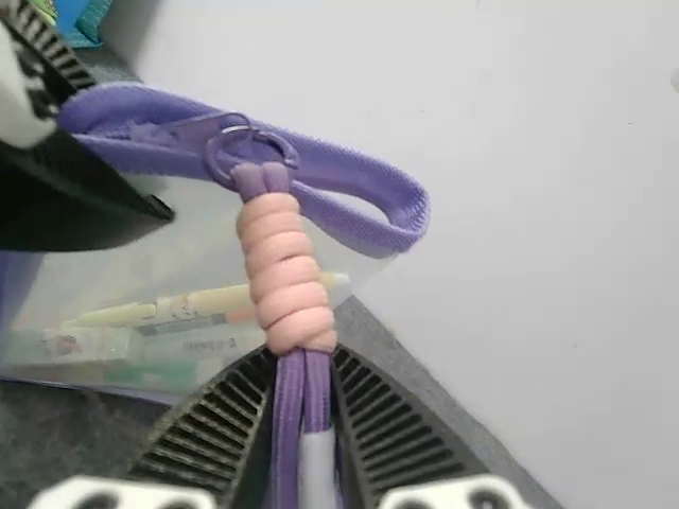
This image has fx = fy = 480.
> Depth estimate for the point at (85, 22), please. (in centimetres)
49.9 cm
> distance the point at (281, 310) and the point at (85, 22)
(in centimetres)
53.2 cm
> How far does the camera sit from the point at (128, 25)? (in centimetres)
54.7 cm
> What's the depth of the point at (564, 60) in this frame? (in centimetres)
40.2 cm
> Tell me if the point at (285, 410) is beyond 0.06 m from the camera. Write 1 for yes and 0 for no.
1
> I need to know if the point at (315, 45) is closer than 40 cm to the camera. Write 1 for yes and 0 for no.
0
